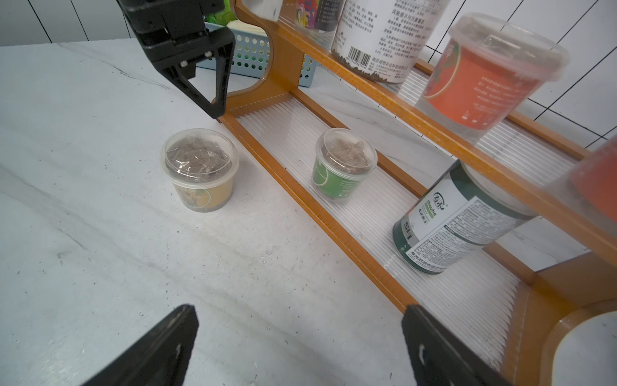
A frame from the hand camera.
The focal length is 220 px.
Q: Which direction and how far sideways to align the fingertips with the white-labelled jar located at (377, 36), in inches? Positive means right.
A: 2.4
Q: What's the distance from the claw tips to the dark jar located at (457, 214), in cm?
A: 18.1
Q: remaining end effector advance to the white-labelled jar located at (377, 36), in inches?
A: 6.1
